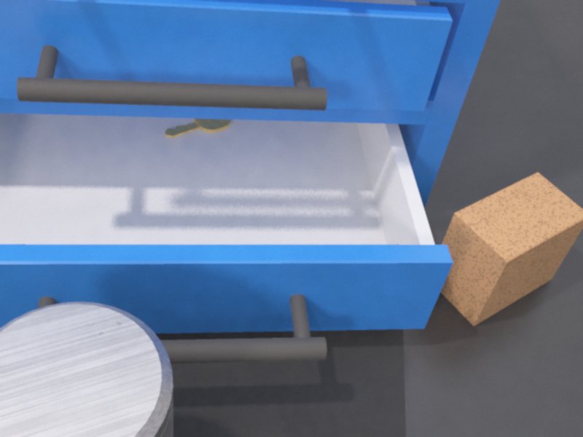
Input: At what distance from the camera does the box @ <508, 245> appear in millimetres? Roughly is fine. Just the number.
Output: 398
Input: Say the depth of point <100, 256>. Report lengths in millimetres. Roughly is fine. Just the number.
Output: 338
Input: How far is point <36, 69> from me, looking through this camera in millimetres? Roughly is fine. Just the number.
Output: 362
Input: Quick one: depth of the key @ <198, 124> in millimetres? Roughly is fine. Just the number.
Output: 493
Input: How far does the box @ <508, 245> sit from the key @ <198, 124> in millimetres? Roughly is fine. Just the number.
Output: 219
